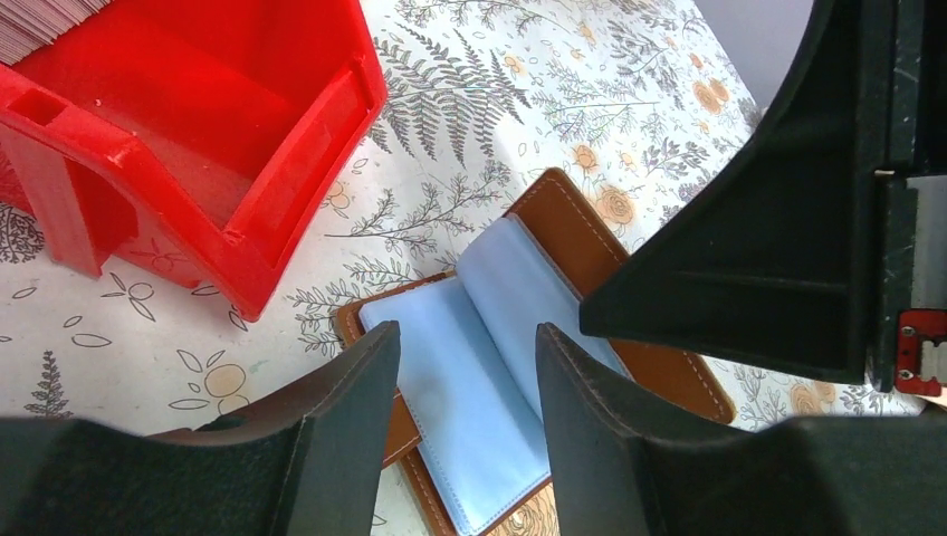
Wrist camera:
The gripper's remaining advance to be level with the brown card holder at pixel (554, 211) is 1.8 in.
The side of the gripper that the red plastic bin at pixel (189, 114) is on is the left.
In the left-right direction, the brown card holder is displaced from the claw by 1.2 in right.
The red plastic bin lies ahead of the gripper tips, along the gripper axis, by 3.7 in.
